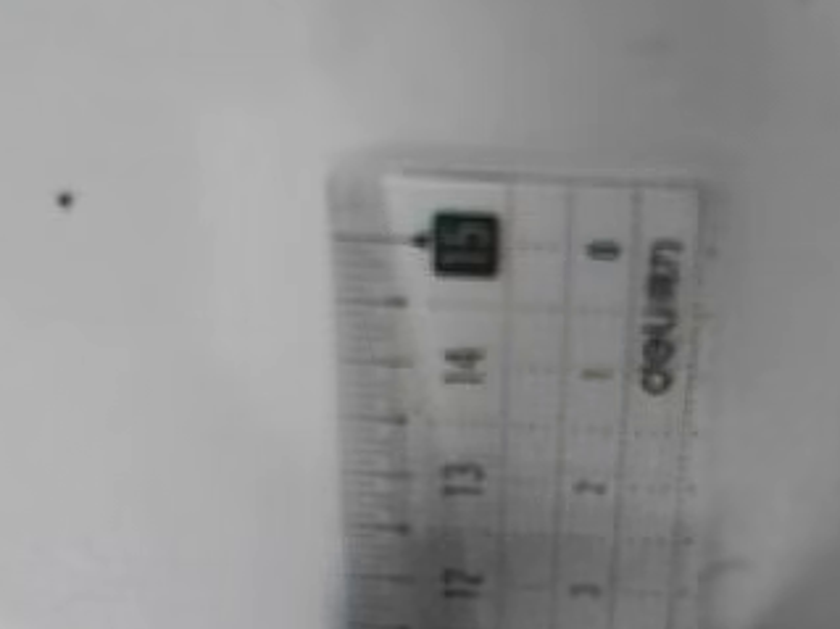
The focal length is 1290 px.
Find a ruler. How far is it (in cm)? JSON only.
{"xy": [514, 309], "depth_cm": 10.0}
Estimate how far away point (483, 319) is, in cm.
10.0
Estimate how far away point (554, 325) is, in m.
0.100
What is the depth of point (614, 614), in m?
0.115
